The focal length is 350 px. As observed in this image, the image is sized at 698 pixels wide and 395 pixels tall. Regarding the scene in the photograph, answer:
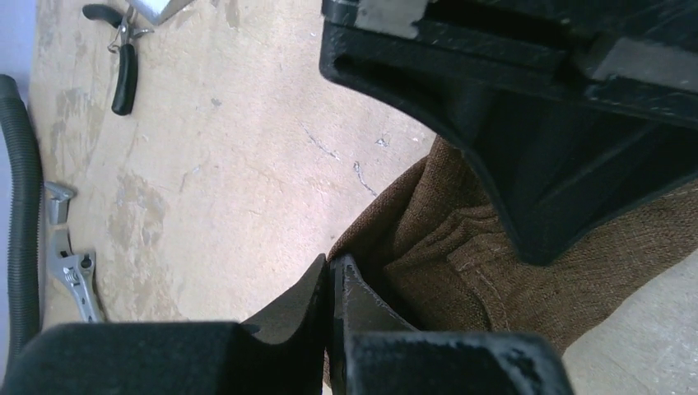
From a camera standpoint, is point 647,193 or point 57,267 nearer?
point 647,193

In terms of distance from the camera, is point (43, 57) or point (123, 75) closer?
point (123, 75)

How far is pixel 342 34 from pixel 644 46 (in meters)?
0.051

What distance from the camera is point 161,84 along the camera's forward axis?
285mm

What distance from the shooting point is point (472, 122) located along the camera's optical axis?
8.5 centimetres

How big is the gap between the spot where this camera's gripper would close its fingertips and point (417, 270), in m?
0.038

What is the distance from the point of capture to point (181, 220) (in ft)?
0.911

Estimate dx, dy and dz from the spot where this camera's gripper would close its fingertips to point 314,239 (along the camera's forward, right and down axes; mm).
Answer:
(66, -17, -1)

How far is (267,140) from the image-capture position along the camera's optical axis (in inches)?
9.04

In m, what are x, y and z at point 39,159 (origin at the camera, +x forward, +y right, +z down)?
(0.402, -0.363, -0.048)

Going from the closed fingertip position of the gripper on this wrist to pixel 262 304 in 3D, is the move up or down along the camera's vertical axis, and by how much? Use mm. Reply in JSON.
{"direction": "down", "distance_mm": 44}

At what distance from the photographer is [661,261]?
129mm

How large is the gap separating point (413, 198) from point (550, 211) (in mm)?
57

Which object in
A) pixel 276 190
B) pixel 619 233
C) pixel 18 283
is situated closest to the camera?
pixel 619 233

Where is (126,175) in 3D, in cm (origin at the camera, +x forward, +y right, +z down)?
(31.6, -20.5, -2.3)

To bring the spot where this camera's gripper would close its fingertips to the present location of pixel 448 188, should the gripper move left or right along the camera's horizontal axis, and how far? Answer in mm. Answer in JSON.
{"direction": "right", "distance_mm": 49}

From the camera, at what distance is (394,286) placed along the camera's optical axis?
158 mm

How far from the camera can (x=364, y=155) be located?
0.641 ft

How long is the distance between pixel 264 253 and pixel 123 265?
18.0cm

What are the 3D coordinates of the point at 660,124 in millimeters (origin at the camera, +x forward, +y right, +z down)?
(86, 75, -19)

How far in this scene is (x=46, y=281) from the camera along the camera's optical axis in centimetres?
40.4

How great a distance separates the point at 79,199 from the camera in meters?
0.361

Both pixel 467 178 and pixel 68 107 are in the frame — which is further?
pixel 68 107

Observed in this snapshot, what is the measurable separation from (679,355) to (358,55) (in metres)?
0.162

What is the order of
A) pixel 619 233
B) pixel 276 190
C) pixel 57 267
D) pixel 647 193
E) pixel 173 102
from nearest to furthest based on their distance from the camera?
pixel 647 193, pixel 619 233, pixel 276 190, pixel 173 102, pixel 57 267

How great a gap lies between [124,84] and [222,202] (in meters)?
0.146

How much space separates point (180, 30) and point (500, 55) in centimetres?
28.1
